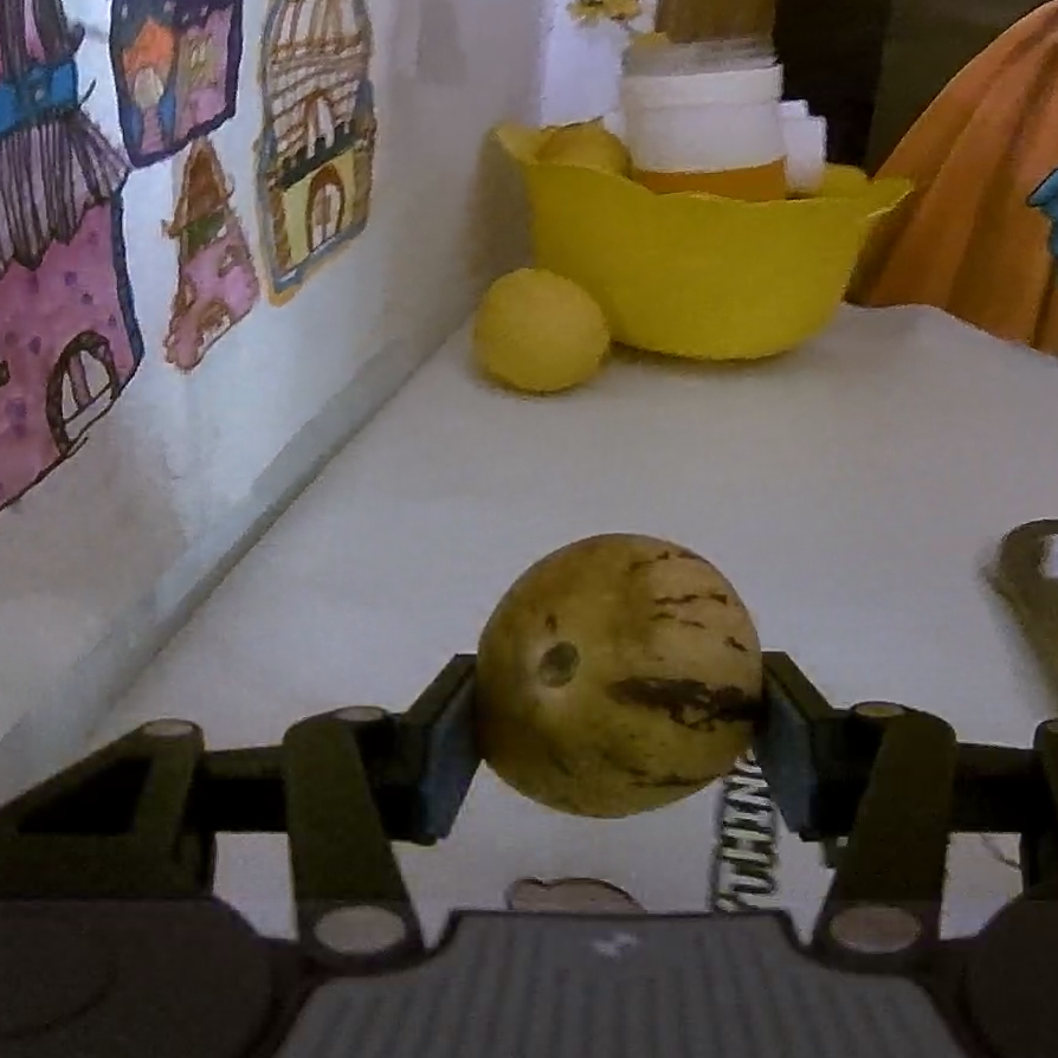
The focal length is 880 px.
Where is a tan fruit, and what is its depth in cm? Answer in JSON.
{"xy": [617, 678], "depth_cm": 12.9}
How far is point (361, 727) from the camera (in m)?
0.107
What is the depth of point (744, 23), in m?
0.500
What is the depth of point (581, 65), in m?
0.489
